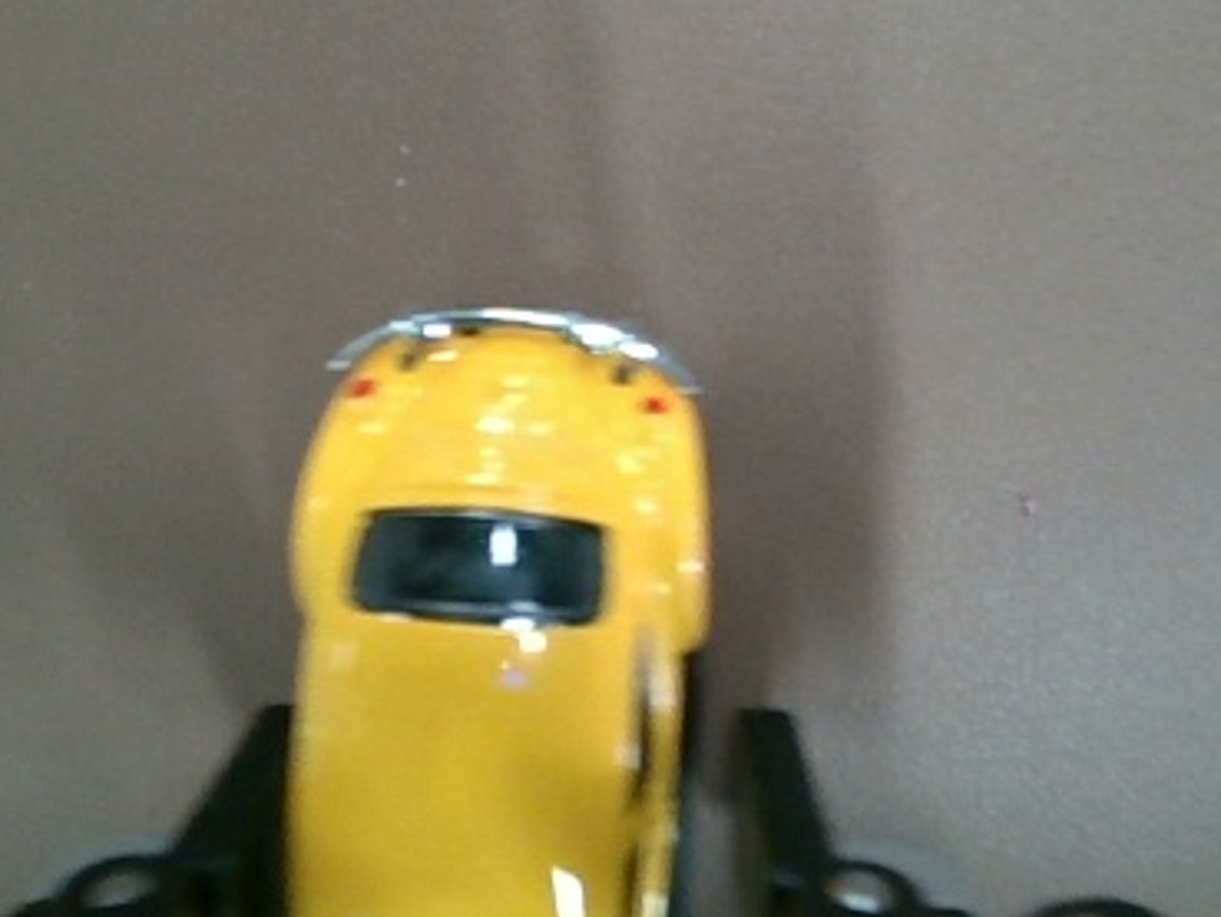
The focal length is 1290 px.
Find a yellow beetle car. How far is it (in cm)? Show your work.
Pixel: (497, 557)
Endpoints: (299, 703), (683, 710)
Size in pixels = √((683 - 299)² + (710 - 703)²) = 384 px
Physical size ≈ 3.6 cm
Depth = focal length × physical size / size in pixels = 1290 × 3.6 / 384 = 12.1 cm
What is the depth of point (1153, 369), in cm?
15.1
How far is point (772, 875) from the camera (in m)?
0.121
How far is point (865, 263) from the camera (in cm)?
15.2
